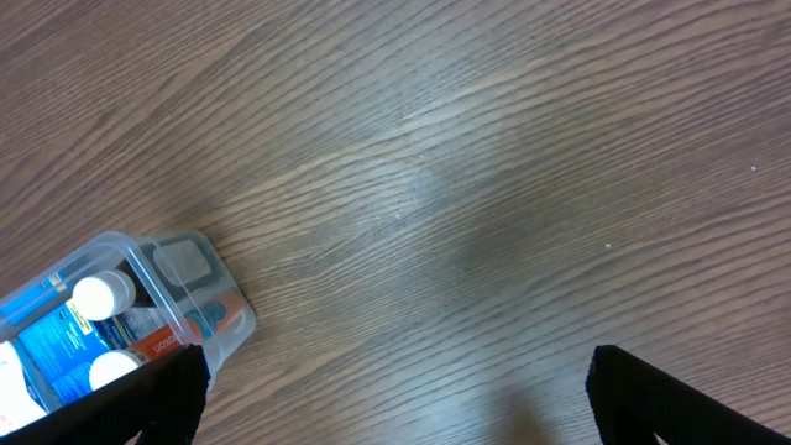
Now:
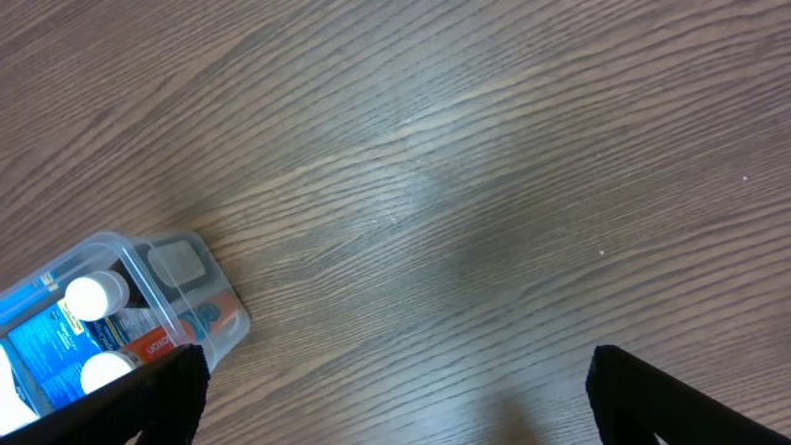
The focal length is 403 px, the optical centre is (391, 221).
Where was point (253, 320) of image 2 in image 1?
[260, 318]
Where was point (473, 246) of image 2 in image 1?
[478, 241]
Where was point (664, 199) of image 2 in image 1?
[671, 191]
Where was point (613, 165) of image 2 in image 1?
[619, 157]
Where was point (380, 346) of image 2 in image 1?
[386, 343]
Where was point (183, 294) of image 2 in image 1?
[189, 293]
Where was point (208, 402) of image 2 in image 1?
[212, 401]
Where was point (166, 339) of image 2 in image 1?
[172, 337]
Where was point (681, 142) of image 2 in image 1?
[688, 133]
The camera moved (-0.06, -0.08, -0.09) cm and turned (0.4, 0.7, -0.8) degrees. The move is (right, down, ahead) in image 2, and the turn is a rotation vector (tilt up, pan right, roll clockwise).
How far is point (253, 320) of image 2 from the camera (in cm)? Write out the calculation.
Match in image 1: (260, 318)
Lens distortion: small
Without the rotation = (260, 318) rotated by (-0.4, -0.7, 0.8) degrees = (253, 319)
Shift in y = 319 − 320 = -1 px, too small to triangulate
Estimated depth ≈ 37.3 cm
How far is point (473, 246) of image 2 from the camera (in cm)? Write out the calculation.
Match in image 1: (478, 241)
Lens distortion: small
Without the rotation = (478, 241) rotated by (-0.4, -0.7, 0.8) degrees = (473, 245)
Shift in y = 245 − 246 = -1 px, too small to triangulate
Estimated depth ≈ 33.5 cm
